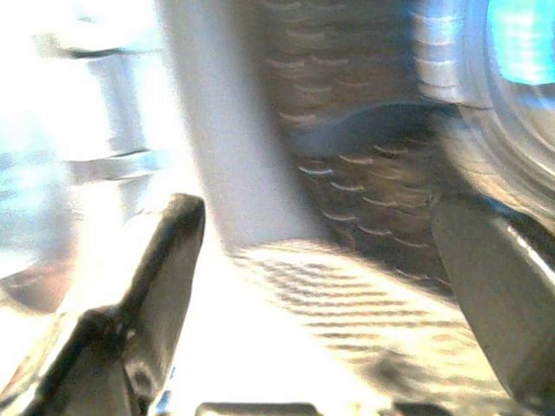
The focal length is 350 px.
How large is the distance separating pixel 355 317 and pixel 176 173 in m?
0.149

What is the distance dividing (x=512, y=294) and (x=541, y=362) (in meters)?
0.013

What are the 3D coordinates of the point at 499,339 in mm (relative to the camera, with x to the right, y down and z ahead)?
(47, 29, 74)

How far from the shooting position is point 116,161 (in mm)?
232

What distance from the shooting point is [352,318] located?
0.593 ft

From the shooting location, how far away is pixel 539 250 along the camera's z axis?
6.5 cm

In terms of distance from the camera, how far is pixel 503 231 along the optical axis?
7.2cm

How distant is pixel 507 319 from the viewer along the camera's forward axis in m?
0.072

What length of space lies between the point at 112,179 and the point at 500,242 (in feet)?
0.747

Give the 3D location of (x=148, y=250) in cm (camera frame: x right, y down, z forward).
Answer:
(-2.4, 0.9, 6.6)

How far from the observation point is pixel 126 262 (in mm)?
63

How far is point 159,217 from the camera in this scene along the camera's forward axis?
7.5cm

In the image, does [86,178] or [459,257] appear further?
[86,178]

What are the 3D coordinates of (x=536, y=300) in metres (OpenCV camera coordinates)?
(0.047, 0.018, 0.064)

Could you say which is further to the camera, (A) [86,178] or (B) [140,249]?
(A) [86,178]

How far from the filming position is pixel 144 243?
67 mm

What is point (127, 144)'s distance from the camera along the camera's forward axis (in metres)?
0.231

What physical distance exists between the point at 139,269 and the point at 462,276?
0.075m

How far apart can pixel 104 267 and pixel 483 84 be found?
0.628 meters
